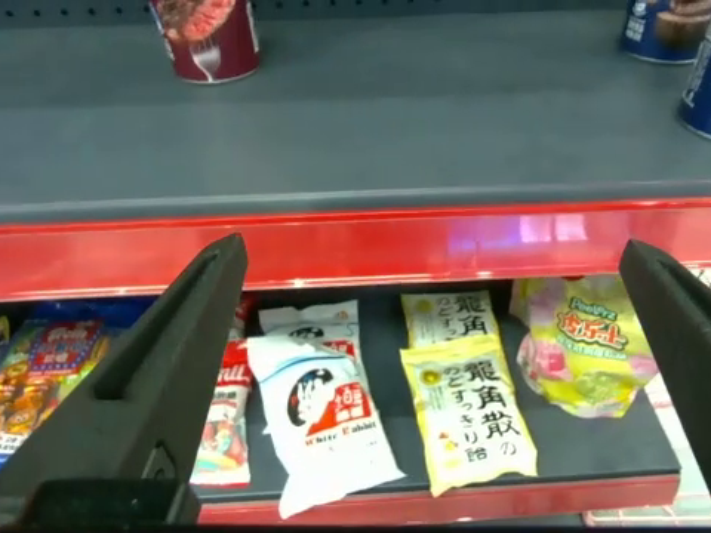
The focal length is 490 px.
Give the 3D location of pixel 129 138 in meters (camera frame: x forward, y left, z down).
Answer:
(0.311, 0.136, -0.078)

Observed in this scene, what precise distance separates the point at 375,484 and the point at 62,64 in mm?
484

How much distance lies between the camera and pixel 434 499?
1.722ft

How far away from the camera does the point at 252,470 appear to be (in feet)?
1.829

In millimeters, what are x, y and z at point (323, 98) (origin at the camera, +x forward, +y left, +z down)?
(338, 21, -114)

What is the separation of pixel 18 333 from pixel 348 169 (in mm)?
624

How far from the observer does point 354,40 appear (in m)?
0.420

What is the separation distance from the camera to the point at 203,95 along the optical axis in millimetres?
353

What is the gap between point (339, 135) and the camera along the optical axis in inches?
11.73

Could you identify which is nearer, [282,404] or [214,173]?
[214,173]

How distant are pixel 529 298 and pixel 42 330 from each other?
2.073ft

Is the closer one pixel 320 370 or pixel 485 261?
pixel 485 261

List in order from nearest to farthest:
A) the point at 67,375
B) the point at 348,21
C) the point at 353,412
the point at 348,21
the point at 353,412
the point at 67,375

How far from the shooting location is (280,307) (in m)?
0.711

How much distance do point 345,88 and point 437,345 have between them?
0.388 m

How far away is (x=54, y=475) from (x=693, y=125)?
343mm

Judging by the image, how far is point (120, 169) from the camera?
11.12 inches

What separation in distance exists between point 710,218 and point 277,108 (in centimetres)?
26.4

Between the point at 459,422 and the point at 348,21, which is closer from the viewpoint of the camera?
the point at 348,21

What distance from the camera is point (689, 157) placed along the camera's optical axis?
256mm

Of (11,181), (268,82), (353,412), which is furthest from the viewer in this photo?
(353,412)

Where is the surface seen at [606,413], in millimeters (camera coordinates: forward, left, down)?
(567, -307, 181)

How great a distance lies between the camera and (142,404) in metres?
0.080
